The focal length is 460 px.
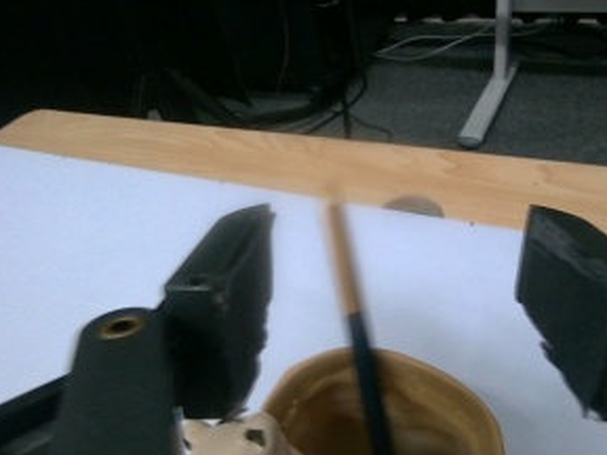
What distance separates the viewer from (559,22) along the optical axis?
1.698m

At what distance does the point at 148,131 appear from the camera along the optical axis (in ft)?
1.709

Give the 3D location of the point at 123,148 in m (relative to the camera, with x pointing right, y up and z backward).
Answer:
(-0.189, 0.084, -0.504)

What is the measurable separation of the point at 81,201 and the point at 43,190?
0.056 m

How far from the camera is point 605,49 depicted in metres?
1.535

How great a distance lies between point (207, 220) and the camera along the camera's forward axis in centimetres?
35.3

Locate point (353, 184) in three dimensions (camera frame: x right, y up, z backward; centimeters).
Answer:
(4.1, 3.6, -37.5)

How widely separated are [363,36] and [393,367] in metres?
1.723

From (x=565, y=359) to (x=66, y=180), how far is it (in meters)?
0.462

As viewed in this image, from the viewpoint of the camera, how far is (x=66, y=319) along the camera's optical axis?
316mm

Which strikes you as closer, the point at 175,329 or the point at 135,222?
the point at 175,329

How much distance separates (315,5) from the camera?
1.427 meters

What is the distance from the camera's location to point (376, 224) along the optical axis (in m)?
0.306

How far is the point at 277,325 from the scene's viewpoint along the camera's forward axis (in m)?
0.269

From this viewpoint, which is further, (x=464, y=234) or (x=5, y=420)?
(x=464, y=234)

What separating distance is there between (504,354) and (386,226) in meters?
0.114

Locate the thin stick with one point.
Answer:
[355,314]

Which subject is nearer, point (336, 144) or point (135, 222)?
point (135, 222)
